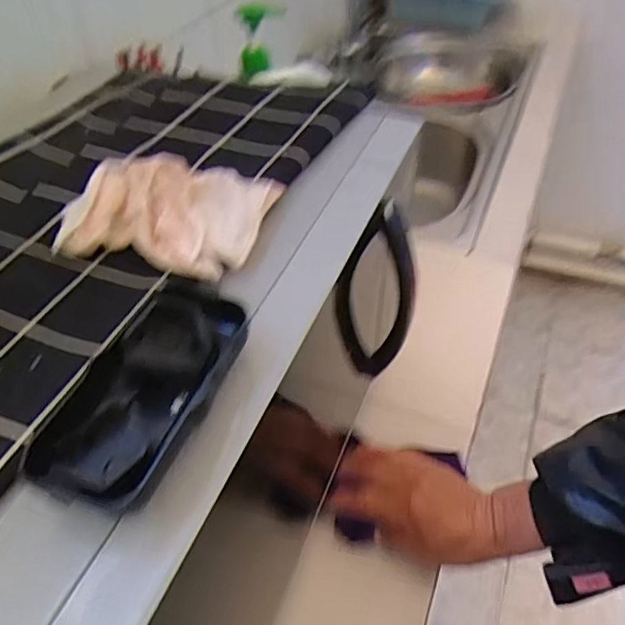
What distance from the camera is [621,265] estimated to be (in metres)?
1.59

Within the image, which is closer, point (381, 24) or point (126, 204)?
point (126, 204)

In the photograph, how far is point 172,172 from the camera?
1.105ft

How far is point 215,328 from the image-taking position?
26.6 cm

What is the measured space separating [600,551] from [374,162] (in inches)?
12.64

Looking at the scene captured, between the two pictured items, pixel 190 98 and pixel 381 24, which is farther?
pixel 381 24

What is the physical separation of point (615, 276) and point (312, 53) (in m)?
1.11

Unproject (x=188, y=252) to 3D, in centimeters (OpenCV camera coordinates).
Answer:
(-6.7, -3.2, 29.1)

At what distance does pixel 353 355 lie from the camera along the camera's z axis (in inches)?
19.48

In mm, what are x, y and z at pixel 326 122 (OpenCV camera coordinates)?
(11, -144, 410)

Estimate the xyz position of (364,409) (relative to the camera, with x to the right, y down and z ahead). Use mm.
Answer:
(56, 104, 575)

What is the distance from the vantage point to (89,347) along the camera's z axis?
0.26 meters

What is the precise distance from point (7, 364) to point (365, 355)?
1.000ft

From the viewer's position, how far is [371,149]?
15.70 inches

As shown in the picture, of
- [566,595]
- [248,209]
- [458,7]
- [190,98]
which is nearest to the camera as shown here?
[248,209]

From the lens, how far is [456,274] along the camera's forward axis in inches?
28.28

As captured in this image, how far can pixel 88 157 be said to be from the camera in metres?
0.39

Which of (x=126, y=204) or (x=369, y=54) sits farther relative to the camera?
(x=369, y=54)

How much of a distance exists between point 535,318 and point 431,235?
99.4cm

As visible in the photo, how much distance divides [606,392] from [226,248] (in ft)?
4.85

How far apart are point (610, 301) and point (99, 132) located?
162.0 centimetres

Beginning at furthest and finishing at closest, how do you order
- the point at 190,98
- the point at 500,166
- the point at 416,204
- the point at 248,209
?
the point at 416,204
the point at 500,166
the point at 190,98
the point at 248,209

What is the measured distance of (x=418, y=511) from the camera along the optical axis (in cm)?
44.3
